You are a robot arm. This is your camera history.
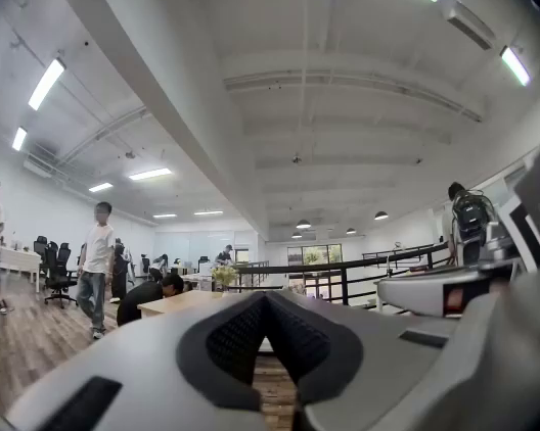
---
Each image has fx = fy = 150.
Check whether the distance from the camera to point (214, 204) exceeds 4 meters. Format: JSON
{"answer": true}
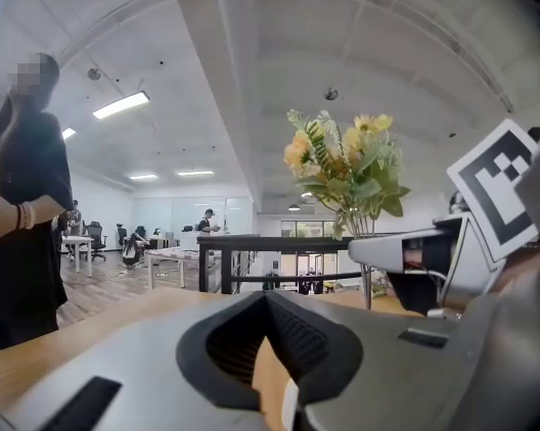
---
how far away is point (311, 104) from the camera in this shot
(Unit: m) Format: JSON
{"answer_m": 2.58}
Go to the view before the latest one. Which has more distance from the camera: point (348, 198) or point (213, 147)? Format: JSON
{"answer": "point (348, 198)"}
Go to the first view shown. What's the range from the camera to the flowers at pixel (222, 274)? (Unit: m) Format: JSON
{"answer_m": 0.97}
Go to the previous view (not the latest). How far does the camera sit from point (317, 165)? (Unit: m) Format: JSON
{"answer_m": 3.97}
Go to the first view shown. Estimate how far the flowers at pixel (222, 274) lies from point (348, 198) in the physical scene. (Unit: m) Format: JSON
{"answer_m": 6.18}
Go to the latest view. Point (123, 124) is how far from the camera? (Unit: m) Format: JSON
{"answer_m": 2.40}
